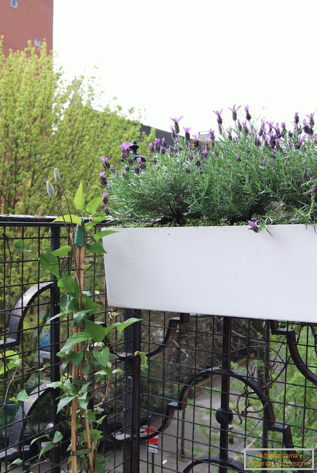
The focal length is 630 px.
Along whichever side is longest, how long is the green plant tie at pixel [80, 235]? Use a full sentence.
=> Physically, the green plant tie at pixel [80, 235] is about 51 mm in length.
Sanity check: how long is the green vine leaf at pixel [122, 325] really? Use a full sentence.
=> The estimate for the length of the green vine leaf at pixel [122, 325] is 71 mm.
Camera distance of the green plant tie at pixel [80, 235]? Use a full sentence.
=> The range from the camera to the green plant tie at pixel [80, 235] is 1182 mm.
